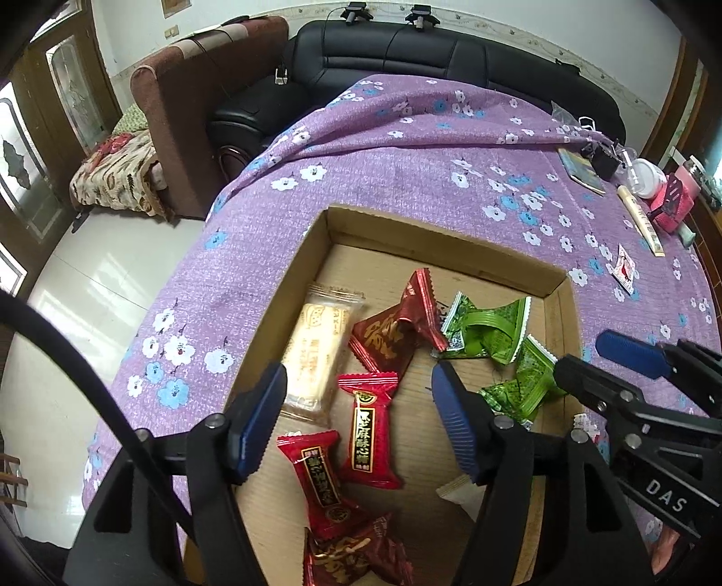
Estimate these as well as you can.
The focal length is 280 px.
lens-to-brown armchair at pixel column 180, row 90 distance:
677mm
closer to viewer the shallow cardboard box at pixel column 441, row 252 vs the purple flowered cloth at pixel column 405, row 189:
the shallow cardboard box
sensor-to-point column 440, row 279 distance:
209mm
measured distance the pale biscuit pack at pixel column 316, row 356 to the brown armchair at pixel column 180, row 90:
1185mm
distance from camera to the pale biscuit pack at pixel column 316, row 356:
164mm
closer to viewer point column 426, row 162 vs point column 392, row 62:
point column 426, row 162
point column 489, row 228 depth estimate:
242mm
